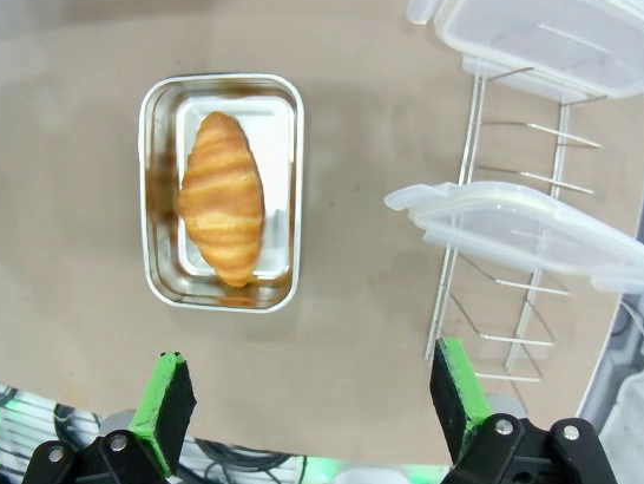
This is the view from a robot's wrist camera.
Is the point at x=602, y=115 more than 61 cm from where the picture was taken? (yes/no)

No

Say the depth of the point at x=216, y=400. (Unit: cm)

42.4 cm

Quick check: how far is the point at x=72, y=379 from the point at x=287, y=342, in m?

0.267 m

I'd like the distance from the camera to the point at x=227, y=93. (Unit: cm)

34.9 cm

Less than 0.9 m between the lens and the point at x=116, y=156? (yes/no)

Yes

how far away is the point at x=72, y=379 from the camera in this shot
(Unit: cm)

42.8 cm

